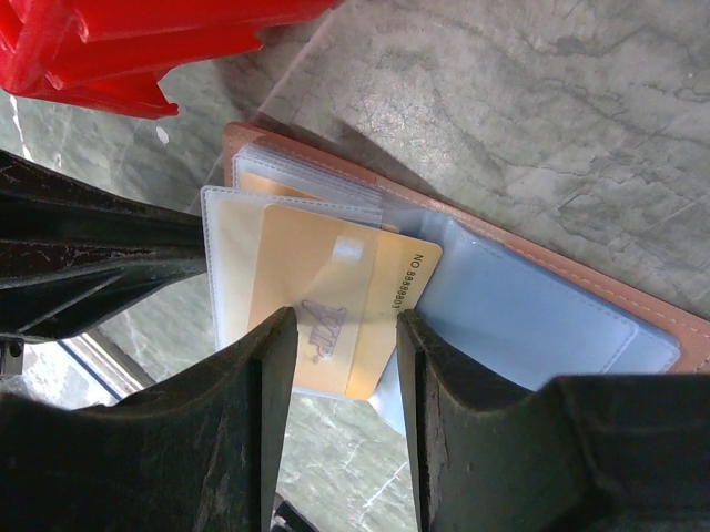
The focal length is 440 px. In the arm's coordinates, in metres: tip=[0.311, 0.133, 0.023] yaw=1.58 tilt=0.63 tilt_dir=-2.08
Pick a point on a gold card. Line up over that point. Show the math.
Gold card: at (348, 276)
Where the gripper would land: (354, 312)
Error right in the image ≈ 0.001 m
Error up in the image ≈ 0.017 m
Image right, in the arm's axes = (cos(yaw), sin(yaw)) = (cos(1.58), sin(1.58)) = (-0.009, 1.000)
Image up, in the arm's axes = (-sin(yaw), cos(yaw)) = (-1.000, -0.009)
Move = error right × image right + error up × image up = 0.001 × (-0.009, 1.000) + 0.017 × (-1.000, -0.009) = (-0.017, 0.001) m
Goal = tip + move = (0.311, 0.133) + (-0.017, 0.001) = (0.294, 0.134) m
Distance to move = √((-0.017)² + 0.001²) = 0.017 m
Lined up to begin with (within 0.02 m)? 0.017 < 0.02, so yes
